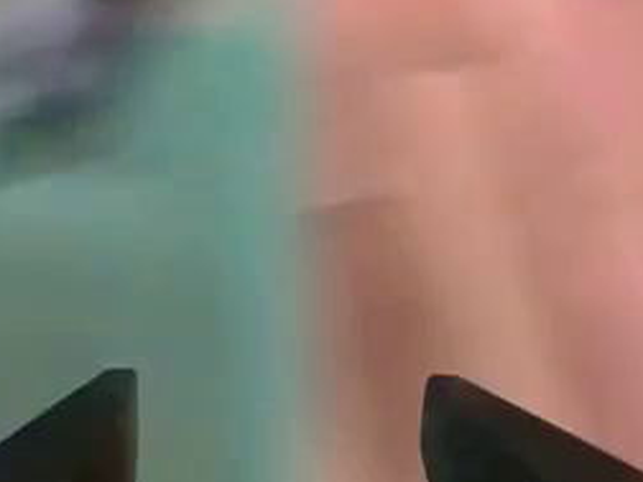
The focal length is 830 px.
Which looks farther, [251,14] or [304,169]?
[251,14]

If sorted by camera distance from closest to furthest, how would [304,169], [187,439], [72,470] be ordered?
[72,470]
[187,439]
[304,169]

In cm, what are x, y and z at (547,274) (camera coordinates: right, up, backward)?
(6.9, -1.1, -26.6)

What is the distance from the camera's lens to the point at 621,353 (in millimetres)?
255

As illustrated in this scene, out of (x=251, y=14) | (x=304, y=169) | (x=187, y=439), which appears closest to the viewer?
(x=187, y=439)

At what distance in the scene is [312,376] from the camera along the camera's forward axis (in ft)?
0.797

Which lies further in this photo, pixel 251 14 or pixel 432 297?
pixel 251 14

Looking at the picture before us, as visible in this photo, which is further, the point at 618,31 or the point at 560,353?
the point at 618,31

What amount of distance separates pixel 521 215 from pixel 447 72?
6.2 cm

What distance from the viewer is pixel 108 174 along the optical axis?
0.272 m

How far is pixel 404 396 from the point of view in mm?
242

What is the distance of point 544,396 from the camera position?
24.6cm

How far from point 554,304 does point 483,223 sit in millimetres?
34

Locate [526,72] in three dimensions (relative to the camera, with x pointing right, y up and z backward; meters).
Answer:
(0.071, 0.059, -0.306)

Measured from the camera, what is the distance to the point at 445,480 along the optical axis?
9.9 centimetres

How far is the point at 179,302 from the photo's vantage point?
9.88 inches

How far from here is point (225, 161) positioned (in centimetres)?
27.7

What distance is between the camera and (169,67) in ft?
0.969

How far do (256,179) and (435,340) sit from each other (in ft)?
0.256

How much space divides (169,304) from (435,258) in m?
0.084

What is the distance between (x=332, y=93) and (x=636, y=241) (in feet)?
0.363

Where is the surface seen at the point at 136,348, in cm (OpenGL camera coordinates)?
(-5.6, -3.2, -24.3)

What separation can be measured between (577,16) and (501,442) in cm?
26.6
